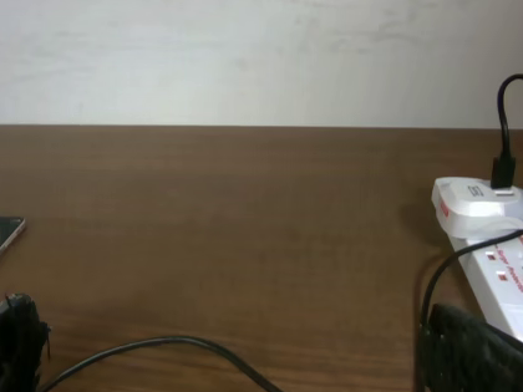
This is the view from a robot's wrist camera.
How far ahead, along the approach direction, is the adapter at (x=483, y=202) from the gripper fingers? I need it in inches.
Around 8.6 inches to go.
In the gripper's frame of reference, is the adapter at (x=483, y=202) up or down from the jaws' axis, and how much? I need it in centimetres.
For the arm to point straight at the adapter at (x=483, y=202), its up/down shift in the end effector's frame is 8.9 centimetres down.
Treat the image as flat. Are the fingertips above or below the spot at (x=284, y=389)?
The fingertips appear above the spot at (x=284, y=389) in the image.
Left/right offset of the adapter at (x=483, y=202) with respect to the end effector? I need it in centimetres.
Roughly 20.2 centimetres to the right for the adapter at (x=483, y=202).
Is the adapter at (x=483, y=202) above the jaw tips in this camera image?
Yes.
